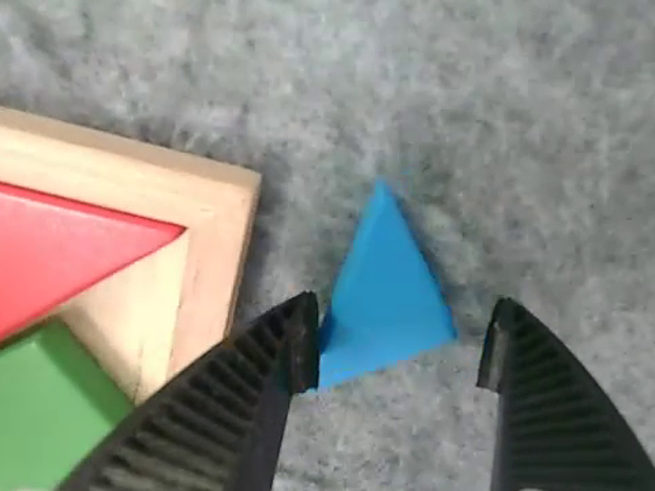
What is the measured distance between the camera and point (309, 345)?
11.7 cm

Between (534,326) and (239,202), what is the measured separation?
0.184 ft

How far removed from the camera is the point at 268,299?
0.129 meters

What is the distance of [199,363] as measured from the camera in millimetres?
106

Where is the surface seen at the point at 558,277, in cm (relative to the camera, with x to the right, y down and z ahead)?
(4.5, 0.6, 12.1)

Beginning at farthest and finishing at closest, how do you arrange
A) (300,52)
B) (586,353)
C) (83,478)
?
(586,353) > (300,52) > (83,478)

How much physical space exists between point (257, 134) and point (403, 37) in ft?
0.103

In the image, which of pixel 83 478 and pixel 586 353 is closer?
pixel 83 478

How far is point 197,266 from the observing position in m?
0.117

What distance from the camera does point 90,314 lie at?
0.431 feet

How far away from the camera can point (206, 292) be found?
0.390 ft

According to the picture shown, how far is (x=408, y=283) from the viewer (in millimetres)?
116

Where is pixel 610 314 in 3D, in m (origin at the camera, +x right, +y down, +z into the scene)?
(0.057, 0.014, 0.124)

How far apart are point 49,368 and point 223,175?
0.052 m

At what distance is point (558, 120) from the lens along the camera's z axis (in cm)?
10.8

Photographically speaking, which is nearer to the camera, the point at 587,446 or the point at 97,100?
the point at 587,446

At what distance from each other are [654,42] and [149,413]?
10.2 cm

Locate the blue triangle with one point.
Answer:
(381, 280)
